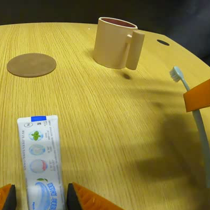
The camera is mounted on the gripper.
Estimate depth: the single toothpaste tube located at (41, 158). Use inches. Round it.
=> 5
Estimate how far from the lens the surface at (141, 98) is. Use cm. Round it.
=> 26
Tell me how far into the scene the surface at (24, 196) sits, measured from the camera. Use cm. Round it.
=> 11
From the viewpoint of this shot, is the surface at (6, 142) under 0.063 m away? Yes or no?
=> No.
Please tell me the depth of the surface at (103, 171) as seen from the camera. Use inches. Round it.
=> 6
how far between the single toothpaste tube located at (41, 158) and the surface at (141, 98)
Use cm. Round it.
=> 18
